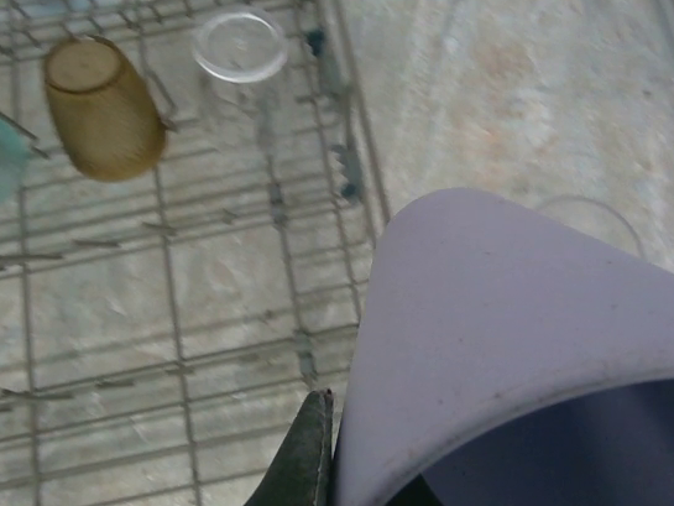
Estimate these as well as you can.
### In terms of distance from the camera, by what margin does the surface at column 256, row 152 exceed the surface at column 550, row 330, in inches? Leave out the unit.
13.7

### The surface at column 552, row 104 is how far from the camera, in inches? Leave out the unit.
16.5

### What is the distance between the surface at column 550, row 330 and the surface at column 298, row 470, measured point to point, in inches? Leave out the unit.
1.5

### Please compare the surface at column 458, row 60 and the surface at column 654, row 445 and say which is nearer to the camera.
surface at column 654, row 445

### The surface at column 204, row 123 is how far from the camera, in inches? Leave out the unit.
16.6

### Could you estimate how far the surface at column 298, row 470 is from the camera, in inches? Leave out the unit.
2.5

